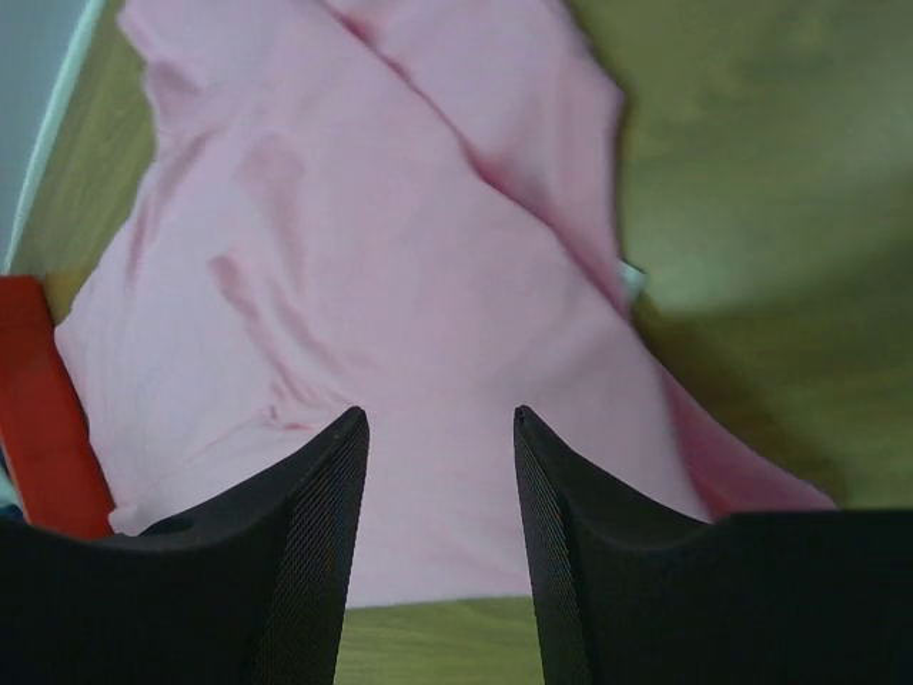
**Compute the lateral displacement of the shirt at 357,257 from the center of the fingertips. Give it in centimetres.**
Left: 4.2 cm

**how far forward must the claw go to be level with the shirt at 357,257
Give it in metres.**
About 0.122 m

